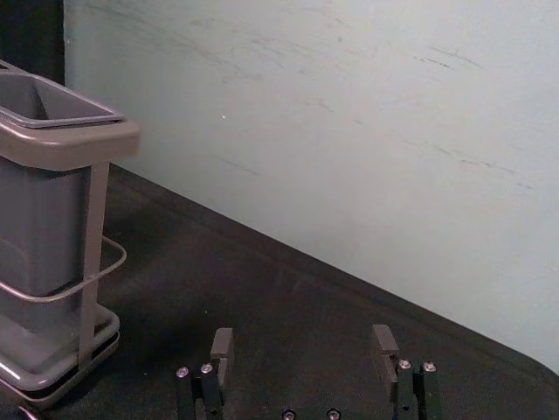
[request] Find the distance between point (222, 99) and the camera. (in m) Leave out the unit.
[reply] 0.711
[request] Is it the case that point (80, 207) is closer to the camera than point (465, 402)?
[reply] yes
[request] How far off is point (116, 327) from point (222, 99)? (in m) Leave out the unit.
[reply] 0.566
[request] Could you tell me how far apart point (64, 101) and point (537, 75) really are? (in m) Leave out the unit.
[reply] 0.652
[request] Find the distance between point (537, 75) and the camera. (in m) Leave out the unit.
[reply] 0.538
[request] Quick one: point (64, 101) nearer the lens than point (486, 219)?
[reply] yes
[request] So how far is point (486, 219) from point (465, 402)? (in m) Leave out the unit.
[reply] 0.430
